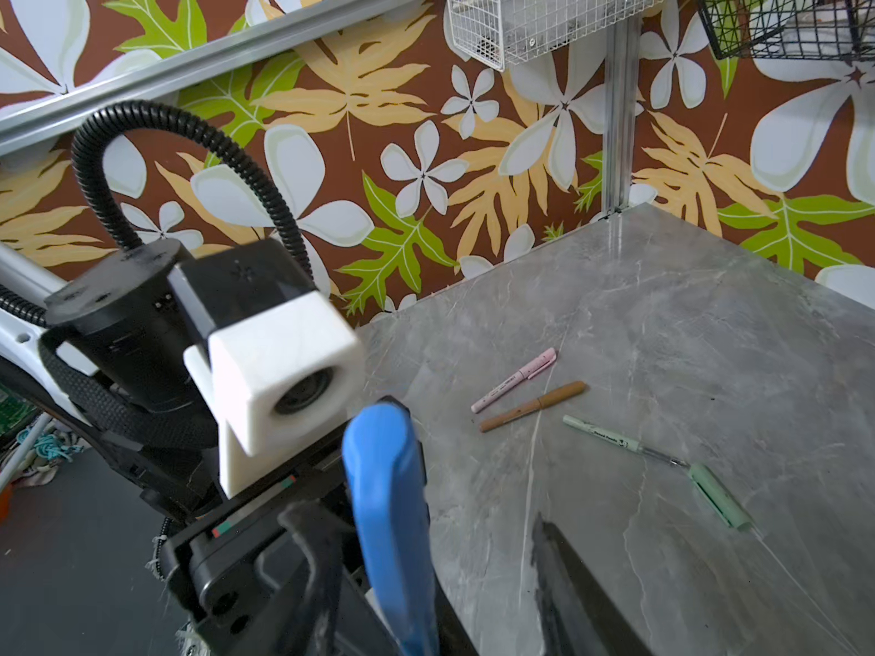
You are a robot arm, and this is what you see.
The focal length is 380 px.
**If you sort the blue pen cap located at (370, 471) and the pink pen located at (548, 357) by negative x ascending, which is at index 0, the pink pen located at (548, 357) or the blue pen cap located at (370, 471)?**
The pink pen

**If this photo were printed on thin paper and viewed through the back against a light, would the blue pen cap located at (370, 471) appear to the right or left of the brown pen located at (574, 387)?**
Right

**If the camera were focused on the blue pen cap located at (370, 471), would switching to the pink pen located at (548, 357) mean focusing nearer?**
No

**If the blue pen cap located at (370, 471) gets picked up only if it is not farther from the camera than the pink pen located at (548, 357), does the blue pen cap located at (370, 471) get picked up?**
Yes

